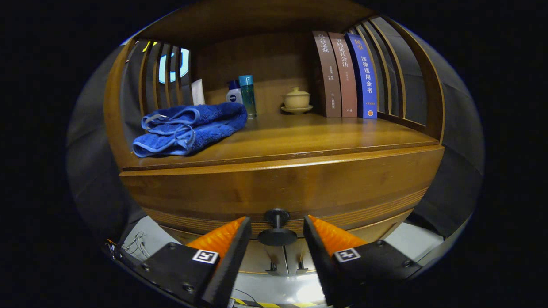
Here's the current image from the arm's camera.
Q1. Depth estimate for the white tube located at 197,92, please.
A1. 34.1 cm

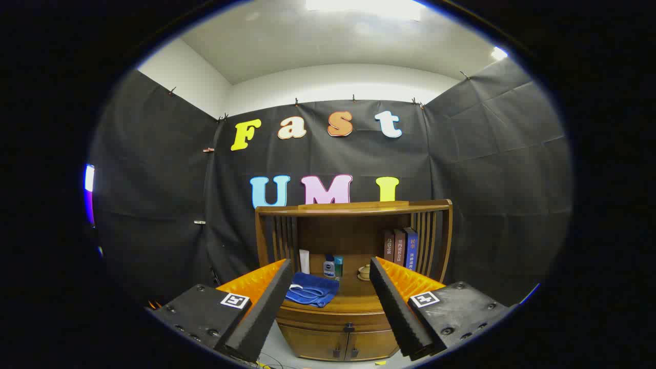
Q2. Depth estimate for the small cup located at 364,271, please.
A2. 62.9 cm

